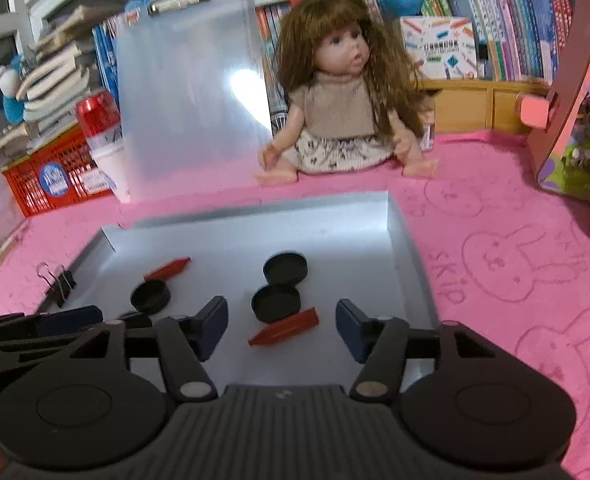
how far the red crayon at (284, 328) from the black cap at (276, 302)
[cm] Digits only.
2.5

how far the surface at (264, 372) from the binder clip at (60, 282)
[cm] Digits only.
21.0

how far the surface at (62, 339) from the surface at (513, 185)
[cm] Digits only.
40.6

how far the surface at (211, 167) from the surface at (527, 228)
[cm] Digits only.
38.2

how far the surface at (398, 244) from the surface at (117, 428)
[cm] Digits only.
20.8

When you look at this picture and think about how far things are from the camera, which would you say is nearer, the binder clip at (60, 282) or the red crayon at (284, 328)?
red crayon

